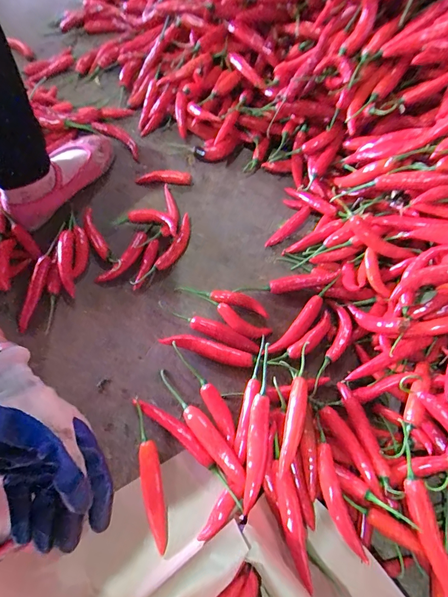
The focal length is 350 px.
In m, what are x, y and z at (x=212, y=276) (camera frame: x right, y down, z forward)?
(-0.018, -0.035, 0.558)

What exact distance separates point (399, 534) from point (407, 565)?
0.05 metres

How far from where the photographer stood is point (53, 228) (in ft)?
1.87

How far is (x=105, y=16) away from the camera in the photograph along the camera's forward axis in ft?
2.73

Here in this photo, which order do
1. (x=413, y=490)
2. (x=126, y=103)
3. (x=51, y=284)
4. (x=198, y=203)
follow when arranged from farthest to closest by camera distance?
(x=126, y=103), (x=198, y=203), (x=51, y=284), (x=413, y=490)

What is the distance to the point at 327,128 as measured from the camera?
22.54 inches

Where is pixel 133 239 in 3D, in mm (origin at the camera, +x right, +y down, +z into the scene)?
(-144, -94, 568)

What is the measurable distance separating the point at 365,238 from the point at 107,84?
0.62 metres

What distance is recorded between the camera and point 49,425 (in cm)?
27.3

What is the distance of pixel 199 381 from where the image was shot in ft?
1.59

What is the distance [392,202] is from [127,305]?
423mm

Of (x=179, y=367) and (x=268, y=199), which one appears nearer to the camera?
(x=179, y=367)

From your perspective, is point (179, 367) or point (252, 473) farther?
point (179, 367)

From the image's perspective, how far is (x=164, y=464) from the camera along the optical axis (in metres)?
0.46

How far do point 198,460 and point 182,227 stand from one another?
0.35m

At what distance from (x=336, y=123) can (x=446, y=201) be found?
21.0 cm

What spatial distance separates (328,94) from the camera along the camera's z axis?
1.743 ft

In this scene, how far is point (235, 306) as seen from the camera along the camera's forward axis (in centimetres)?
53.4

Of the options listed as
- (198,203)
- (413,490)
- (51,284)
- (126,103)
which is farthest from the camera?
(126,103)

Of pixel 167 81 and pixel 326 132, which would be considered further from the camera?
pixel 167 81

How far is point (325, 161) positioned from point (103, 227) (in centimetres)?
38.5

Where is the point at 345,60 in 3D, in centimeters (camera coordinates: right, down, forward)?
(17.1, -33.4, 49.8)

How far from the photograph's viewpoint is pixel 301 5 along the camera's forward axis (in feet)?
1.87
